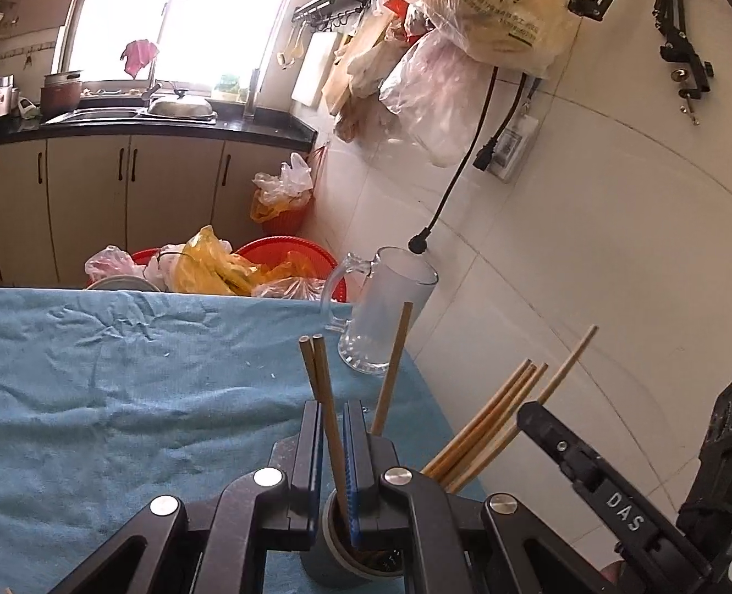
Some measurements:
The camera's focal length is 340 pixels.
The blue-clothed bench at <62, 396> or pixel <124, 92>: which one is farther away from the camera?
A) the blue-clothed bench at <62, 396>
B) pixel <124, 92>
B)
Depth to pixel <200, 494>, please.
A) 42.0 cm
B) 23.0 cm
B)
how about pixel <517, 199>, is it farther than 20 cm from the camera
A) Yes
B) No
A)
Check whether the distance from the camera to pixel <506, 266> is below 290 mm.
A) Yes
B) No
B)
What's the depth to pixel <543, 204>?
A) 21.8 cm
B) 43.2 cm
B)
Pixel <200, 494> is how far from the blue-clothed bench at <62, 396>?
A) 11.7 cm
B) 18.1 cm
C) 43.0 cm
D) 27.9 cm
B)
